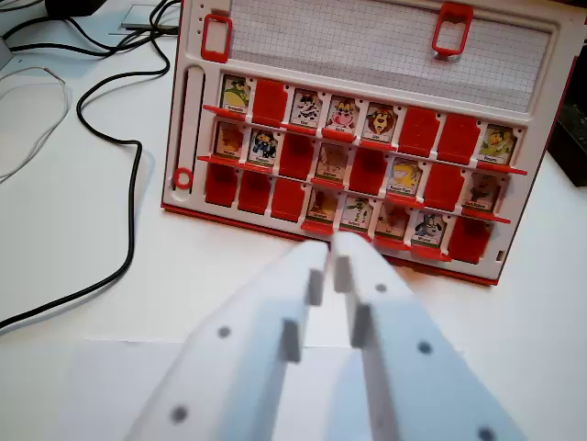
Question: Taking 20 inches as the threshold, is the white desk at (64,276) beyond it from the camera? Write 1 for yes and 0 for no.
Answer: 0

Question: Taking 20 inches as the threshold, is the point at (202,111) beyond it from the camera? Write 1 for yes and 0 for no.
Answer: 0

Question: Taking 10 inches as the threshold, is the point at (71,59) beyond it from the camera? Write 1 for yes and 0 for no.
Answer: 1

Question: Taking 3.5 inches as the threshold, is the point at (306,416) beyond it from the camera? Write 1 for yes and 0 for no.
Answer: 1

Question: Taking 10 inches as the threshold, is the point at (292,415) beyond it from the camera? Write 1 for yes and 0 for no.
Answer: 0

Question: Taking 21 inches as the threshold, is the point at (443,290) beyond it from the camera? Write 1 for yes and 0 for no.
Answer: 0

